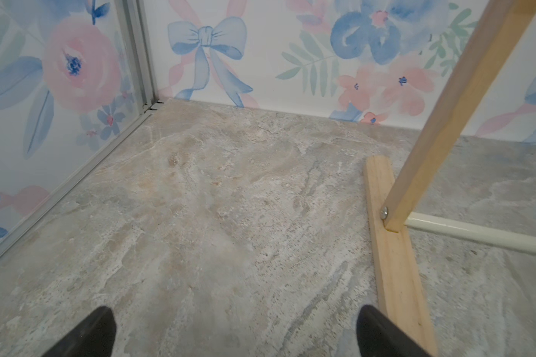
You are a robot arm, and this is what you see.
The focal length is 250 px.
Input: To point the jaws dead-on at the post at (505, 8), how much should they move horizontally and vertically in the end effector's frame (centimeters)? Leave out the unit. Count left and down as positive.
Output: -14.7, -10.0
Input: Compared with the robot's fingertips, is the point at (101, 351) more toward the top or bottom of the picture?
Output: bottom
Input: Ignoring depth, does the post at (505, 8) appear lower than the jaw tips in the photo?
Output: no
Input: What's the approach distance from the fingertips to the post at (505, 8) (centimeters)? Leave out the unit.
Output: 9.9
